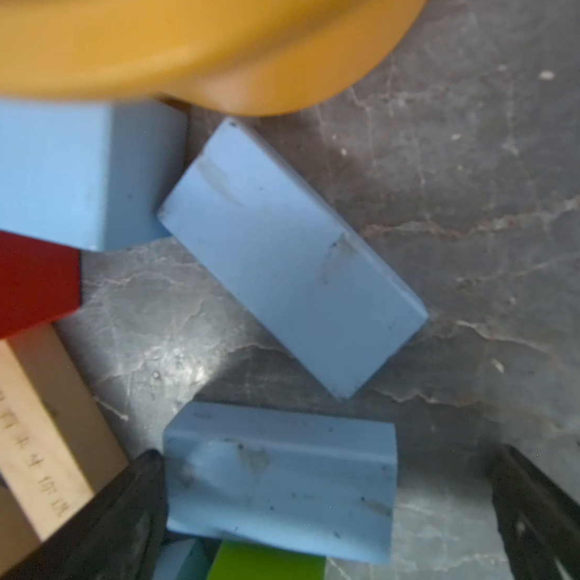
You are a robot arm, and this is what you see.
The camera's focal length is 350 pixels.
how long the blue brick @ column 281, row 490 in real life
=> 0.059 m.
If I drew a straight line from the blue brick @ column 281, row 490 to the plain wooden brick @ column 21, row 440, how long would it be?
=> 0.074 m.
